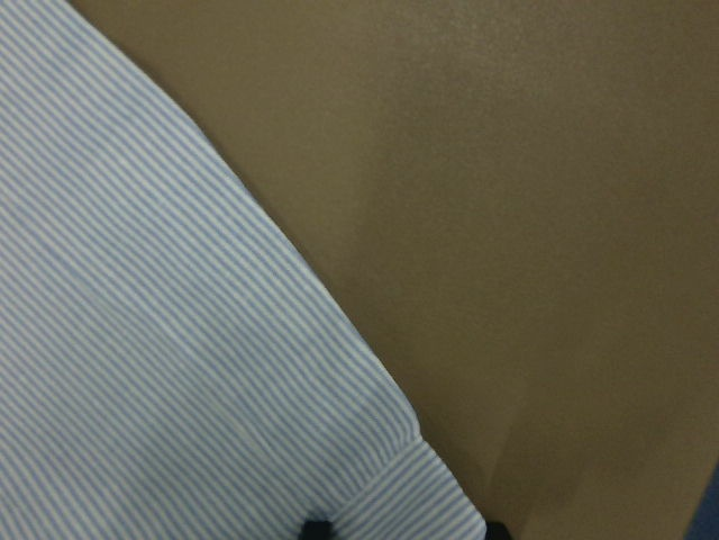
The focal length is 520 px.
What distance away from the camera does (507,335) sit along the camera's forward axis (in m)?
0.145

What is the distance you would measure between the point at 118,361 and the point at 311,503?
0.066 metres

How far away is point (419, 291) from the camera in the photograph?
0.474 ft

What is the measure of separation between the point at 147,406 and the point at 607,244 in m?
0.135

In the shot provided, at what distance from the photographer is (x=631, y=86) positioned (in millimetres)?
140

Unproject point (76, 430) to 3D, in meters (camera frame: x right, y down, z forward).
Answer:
(-0.079, 0.045, 0.145)

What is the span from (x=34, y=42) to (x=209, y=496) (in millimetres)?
133

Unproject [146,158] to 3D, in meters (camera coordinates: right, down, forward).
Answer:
(-0.058, -0.030, 0.141)

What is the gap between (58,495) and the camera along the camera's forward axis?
5.64 inches

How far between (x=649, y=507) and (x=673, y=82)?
11.9 centimetres

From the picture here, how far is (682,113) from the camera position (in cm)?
14.1

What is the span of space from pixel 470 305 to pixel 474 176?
36mm

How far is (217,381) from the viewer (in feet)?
0.471

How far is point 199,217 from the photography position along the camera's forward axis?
0.142m

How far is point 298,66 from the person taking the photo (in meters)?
0.141

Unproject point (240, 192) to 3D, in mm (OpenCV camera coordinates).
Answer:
(-33, -21, 141)

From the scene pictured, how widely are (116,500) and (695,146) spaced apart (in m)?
0.186

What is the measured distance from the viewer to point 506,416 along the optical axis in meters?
0.146
